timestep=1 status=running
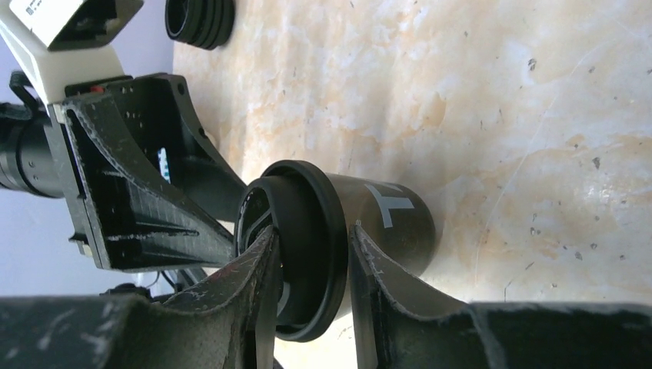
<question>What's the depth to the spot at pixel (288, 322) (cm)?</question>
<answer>Depth: 14.9 cm.</answer>
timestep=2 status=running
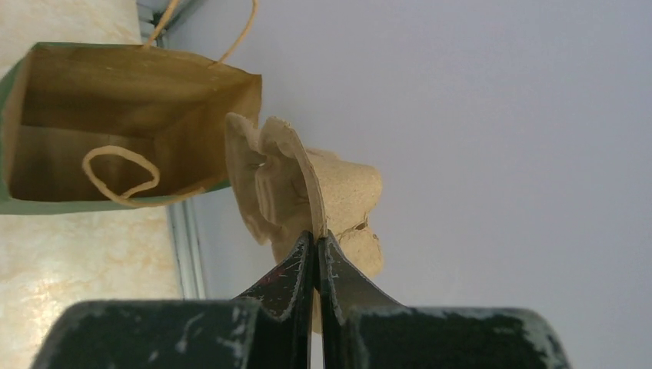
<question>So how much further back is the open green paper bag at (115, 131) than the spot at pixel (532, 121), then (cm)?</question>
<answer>Looks like 19.7 cm.</answer>
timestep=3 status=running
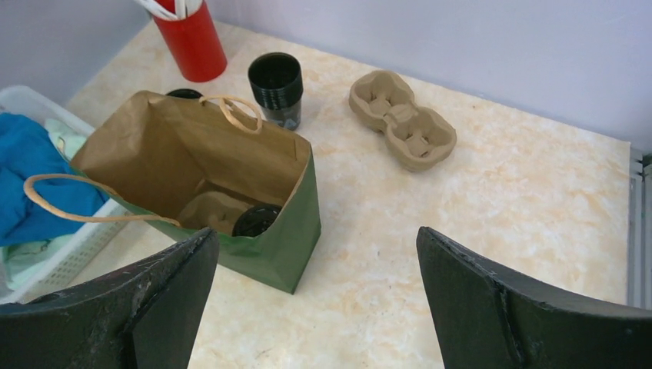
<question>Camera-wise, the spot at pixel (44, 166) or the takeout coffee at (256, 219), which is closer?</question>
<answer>The nearer one is the takeout coffee at (256, 219).</answer>
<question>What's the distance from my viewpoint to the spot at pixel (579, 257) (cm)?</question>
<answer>I'd say 54.0 cm.</answer>
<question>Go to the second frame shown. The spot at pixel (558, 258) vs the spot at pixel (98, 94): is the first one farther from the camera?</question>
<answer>no</answer>
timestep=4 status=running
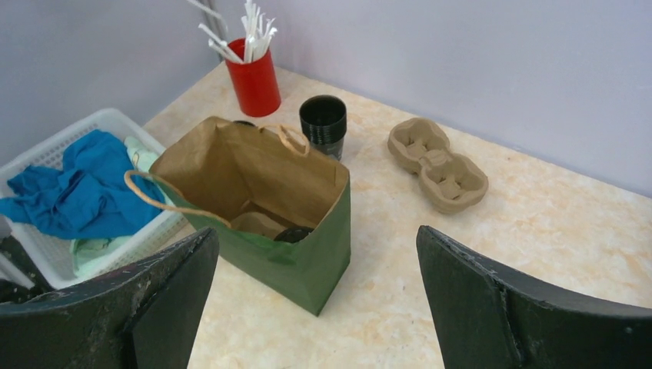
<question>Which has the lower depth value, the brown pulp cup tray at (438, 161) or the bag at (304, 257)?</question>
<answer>The bag is nearer.</answer>
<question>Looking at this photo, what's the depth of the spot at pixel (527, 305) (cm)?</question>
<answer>About 7.0 cm.</answer>
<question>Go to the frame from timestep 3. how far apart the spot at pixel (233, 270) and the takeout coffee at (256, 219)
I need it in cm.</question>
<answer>Just about 10.7 cm.</answer>
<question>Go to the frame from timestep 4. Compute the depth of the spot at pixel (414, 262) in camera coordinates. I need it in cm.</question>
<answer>The spot at pixel (414, 262) sits about 58.7 cm away.</answer>
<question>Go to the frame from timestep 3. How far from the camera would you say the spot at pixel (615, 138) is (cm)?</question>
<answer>64.7 cm from the camera.</answer>
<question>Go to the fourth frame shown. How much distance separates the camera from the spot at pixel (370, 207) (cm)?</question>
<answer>The spot at pixel (370, 207) sits about 65.9 cm away.</answer>
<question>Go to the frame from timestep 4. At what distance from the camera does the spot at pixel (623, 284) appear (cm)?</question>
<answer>That's 54.7 cm.</answer>
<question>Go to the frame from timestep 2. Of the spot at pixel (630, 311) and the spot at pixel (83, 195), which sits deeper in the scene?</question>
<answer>Looks like the spot at pixel (83, 195).</answer>
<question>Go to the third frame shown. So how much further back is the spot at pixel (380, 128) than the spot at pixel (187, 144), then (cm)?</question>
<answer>15.4 cm, approximately.</answer>
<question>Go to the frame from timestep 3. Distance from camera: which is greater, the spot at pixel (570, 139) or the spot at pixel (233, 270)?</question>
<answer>Probably the spot at pixel (570, 139).</answer>
